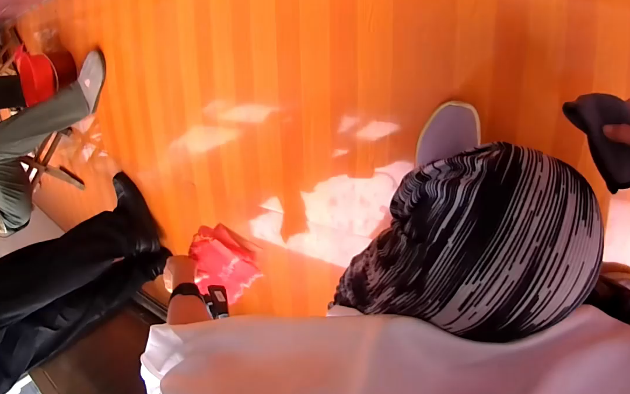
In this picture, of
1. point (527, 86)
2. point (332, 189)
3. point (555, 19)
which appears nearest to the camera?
point (555, 19)

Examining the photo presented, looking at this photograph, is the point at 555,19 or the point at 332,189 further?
the point at 332,189

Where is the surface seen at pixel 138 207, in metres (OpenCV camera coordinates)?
(-0.557, 0.048, 1.048)

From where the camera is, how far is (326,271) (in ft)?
2.623

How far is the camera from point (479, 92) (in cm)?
48.3

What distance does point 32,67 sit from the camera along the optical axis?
0.823 m

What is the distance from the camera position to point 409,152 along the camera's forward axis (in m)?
0.581

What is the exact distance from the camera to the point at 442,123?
19.50 inches

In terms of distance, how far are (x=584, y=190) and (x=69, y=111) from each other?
1191mm

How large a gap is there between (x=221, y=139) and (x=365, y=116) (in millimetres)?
354

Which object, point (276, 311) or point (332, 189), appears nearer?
point (332, 189)

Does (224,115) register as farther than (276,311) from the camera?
No

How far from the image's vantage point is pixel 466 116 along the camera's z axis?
480 mm

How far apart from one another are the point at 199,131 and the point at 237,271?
0.338 metres

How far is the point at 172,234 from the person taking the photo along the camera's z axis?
107.4cm

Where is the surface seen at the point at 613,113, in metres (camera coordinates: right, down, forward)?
(0.325, -0.075, 0.283)

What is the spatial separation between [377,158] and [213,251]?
1.216 feet

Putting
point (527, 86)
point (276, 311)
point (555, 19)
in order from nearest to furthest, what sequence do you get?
point (555, 19) → point (527, 86) → point (276, 311)

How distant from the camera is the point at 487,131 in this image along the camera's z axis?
50.1 cm

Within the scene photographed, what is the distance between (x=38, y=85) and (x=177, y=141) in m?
0.578

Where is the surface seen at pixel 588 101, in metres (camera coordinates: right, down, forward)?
(0.303, -0.093, 0.302)

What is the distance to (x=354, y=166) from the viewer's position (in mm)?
643

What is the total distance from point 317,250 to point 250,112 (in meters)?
0.326
